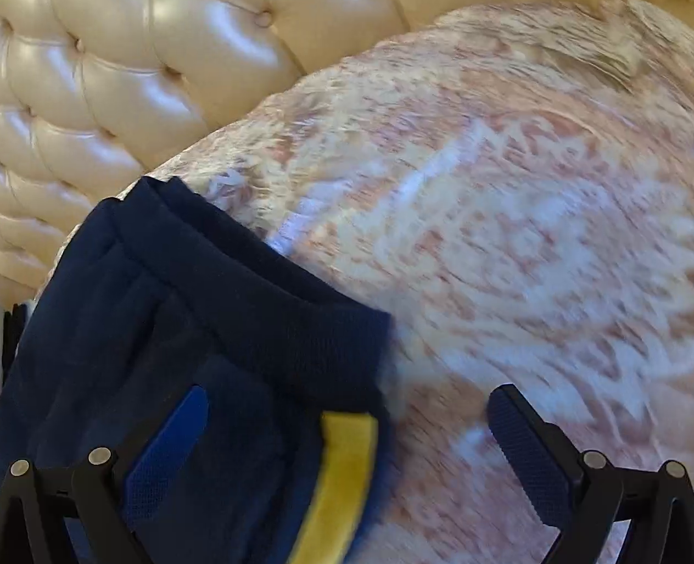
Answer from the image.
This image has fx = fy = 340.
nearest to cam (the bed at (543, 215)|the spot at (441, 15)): The bed at (543, 215).
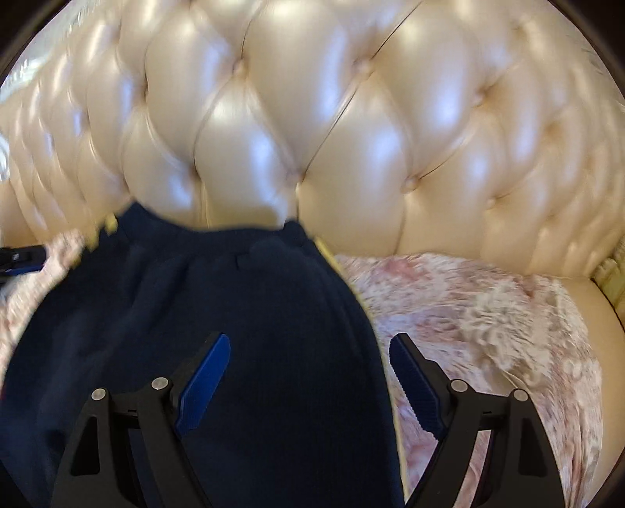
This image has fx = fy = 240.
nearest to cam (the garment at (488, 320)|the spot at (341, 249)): The garment at (488, 320).
